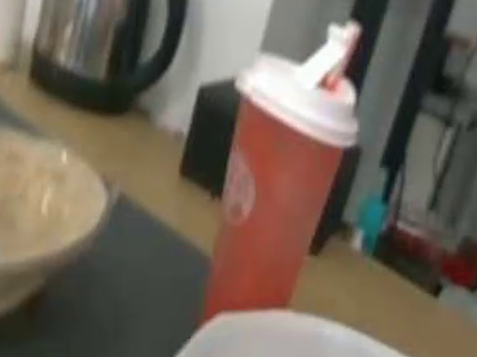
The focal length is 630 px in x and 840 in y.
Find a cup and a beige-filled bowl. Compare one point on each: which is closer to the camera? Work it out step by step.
Cup: at (296, 128), depth: about 41.0 cm
Beige-filled bowl: at (46, 199), depth: about 53.2 cm
Comparison: 41.0 < 53.2
Closer to the camera: cup
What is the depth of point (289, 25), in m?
0.921
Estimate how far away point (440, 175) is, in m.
1.819
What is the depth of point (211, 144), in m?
0.805
